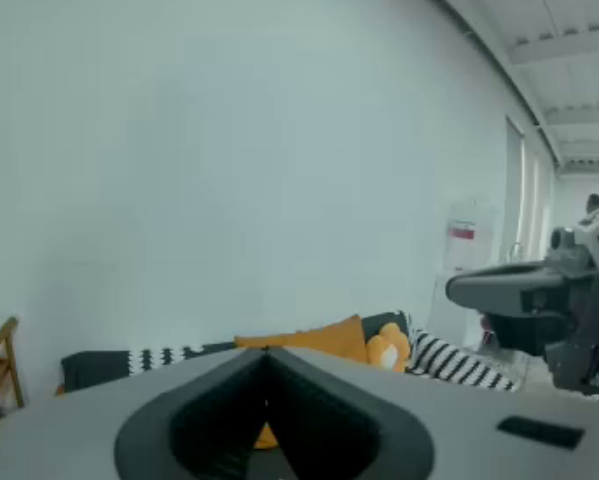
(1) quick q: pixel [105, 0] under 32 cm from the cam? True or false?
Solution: False
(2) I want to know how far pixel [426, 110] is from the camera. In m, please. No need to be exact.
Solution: ~1.39 m
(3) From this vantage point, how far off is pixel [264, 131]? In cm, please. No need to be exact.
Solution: ~87 cm
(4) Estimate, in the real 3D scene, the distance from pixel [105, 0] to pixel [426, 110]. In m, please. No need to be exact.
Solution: ~1.61 m
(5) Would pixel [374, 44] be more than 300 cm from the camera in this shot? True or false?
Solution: False
